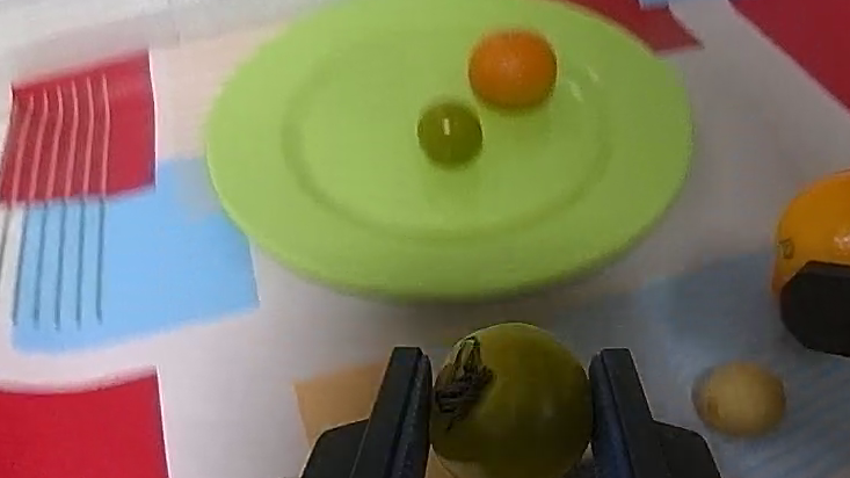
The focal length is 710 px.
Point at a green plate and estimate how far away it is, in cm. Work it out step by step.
Position in the image: (320, 167)
Endpoints: (206, 142), (691, 142)
Apparent size = 691 - 206 = 485 px
Real size ≈ 21.7 cm
Depth = focal length × real size / apparent size = 710 × 21.7 / 485 = 31.8 cm
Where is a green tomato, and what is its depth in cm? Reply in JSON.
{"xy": [514, 413], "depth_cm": 10.7}
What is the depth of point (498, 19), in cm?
38.6
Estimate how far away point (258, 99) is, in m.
0.326
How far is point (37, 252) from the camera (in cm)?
26.1
